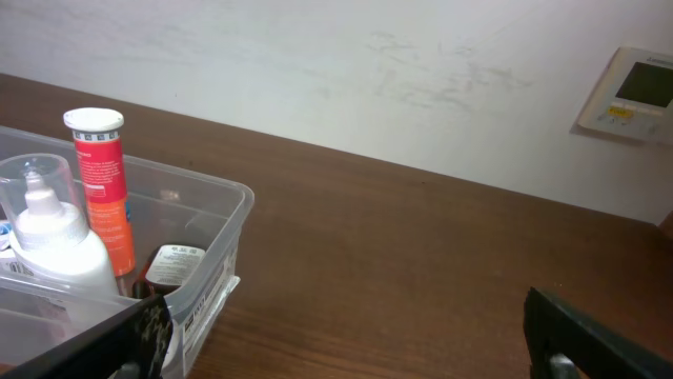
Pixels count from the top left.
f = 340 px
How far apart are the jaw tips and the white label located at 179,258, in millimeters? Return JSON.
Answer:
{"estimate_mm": 209}
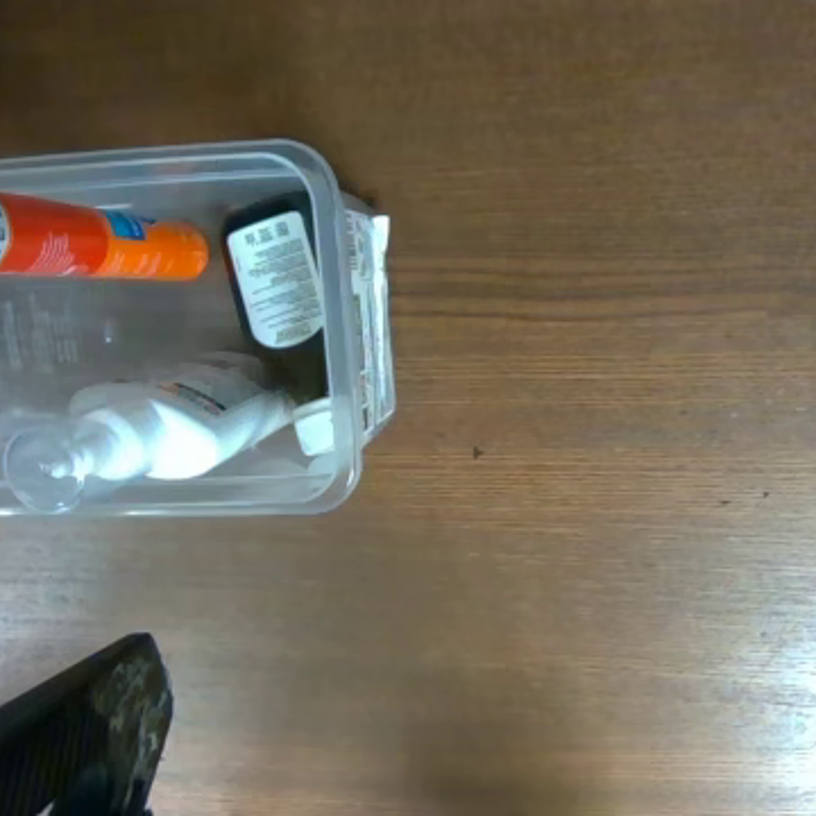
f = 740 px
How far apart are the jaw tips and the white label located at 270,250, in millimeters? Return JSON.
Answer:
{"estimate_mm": 260}
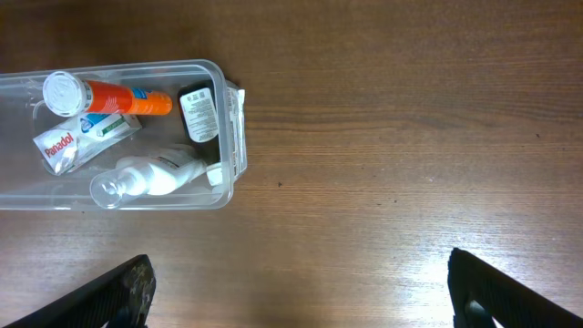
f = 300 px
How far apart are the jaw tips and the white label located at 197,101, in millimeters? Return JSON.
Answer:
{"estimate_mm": 261}
